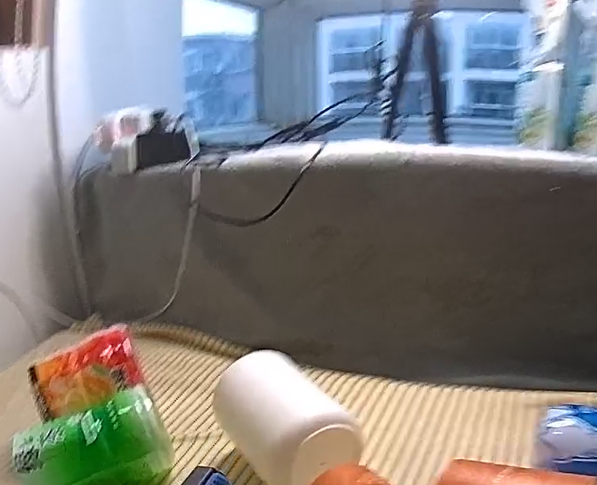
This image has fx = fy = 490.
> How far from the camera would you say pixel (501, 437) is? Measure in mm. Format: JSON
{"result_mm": 323}
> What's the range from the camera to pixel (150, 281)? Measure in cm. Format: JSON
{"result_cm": 60.2}
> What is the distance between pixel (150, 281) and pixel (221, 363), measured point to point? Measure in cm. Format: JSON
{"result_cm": 17.6}
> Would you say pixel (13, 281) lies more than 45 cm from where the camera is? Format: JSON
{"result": true}
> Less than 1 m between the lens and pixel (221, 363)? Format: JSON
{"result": true}
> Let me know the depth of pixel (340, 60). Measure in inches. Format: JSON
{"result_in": 50.3}
